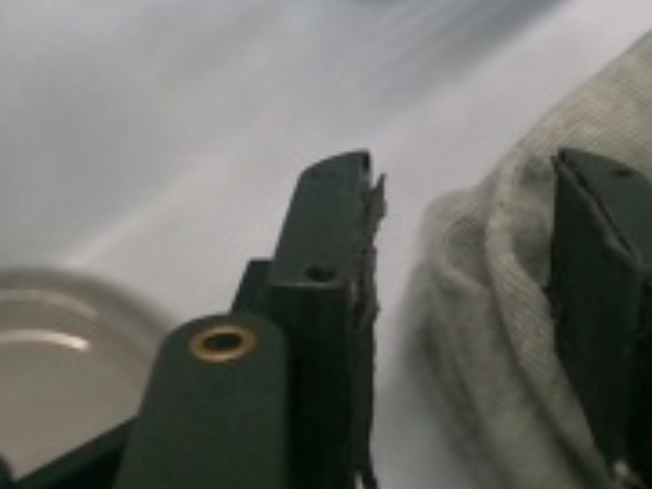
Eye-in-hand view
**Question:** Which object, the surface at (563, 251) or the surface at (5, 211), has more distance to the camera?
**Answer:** surface at (5, 211)

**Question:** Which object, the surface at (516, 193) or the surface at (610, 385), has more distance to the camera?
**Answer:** surface at (516, 193)

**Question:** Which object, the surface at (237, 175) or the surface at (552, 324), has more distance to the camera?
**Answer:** surface at (237, 175)

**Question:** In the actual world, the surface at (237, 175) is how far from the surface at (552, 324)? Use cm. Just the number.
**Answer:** 7.7

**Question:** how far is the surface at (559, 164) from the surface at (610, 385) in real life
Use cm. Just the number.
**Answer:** 2.9

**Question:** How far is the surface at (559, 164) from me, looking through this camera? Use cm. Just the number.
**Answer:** 9.4

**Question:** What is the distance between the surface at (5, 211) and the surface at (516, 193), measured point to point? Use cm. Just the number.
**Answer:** 9.6

